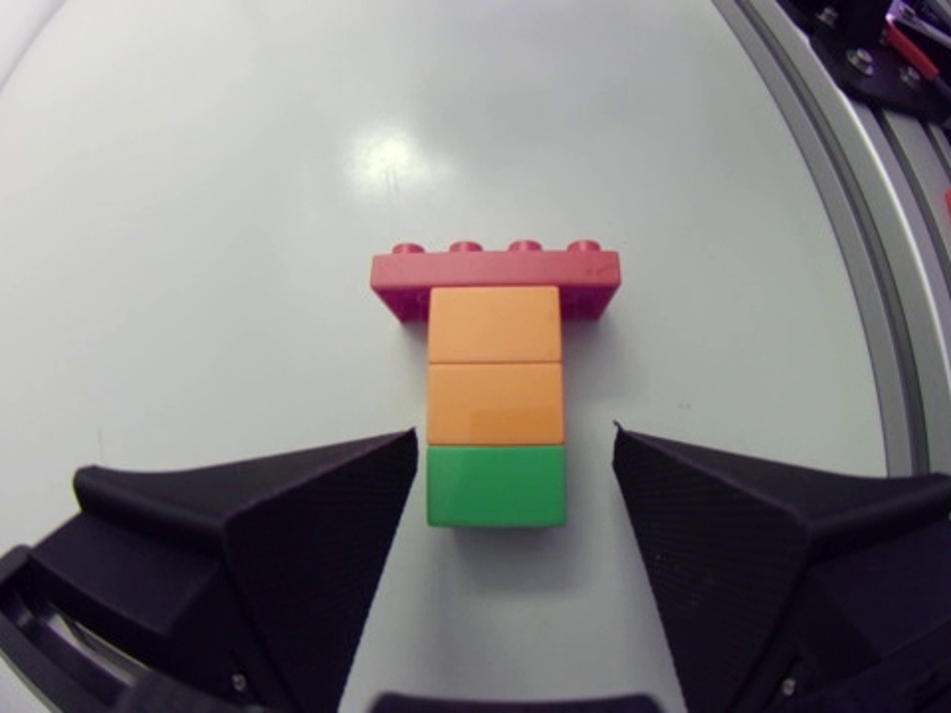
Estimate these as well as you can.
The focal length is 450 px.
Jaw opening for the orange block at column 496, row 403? Approx. 0.020 m
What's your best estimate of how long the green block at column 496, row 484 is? Approx. 0.033 m
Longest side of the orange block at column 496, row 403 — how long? Approx. 0.033 m
